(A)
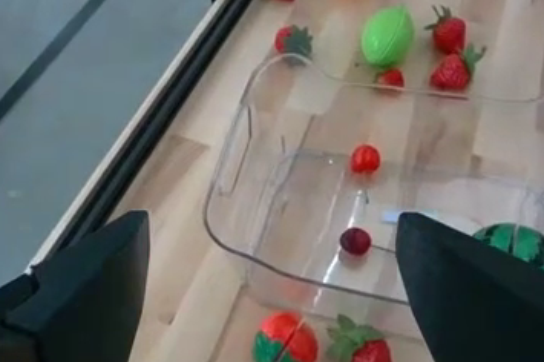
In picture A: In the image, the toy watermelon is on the right.
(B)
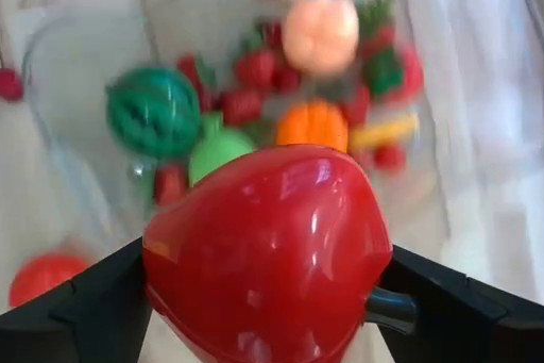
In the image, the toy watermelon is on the left.
